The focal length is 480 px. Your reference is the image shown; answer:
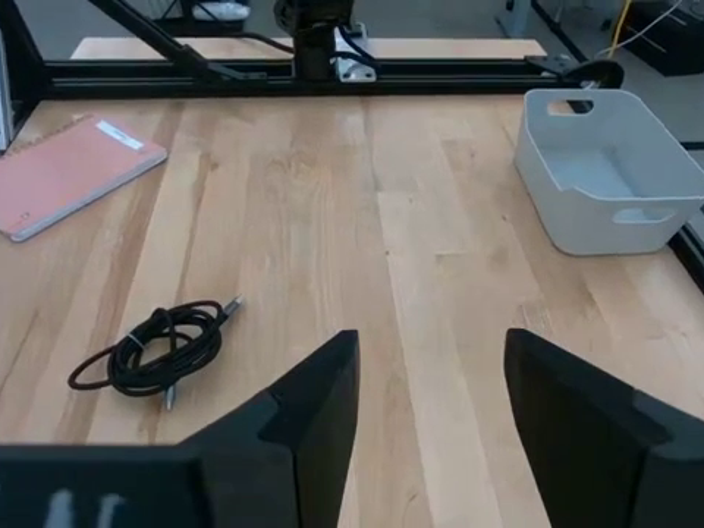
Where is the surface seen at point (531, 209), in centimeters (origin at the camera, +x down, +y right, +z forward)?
(-5.9, 19.4, 49.9)

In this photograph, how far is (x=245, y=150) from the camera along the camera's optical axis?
56.0cm

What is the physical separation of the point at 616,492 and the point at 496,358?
1.096 ft

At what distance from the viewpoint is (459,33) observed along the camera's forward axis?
2.671m

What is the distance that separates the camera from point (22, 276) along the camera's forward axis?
0.433 meters

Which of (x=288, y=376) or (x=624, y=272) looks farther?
(x=624, y=272)

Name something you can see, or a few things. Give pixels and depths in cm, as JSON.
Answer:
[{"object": "bin", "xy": [610, 147], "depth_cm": 54.4}]

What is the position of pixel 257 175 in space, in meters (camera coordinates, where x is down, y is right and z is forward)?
(-0.097, -0.103, 0.530)

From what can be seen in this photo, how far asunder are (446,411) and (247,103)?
469mm

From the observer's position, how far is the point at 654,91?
2318 mm

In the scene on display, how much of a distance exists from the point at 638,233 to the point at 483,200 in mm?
156

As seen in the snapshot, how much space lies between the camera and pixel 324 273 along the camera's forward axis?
0.438 m

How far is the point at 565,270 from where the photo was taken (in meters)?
0.443

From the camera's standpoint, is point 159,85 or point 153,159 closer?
point 153,159

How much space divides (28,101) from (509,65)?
0.638 meters

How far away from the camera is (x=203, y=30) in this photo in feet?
7.604

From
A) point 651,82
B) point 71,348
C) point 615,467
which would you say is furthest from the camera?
point 651,82

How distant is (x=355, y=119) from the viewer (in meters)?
0.606
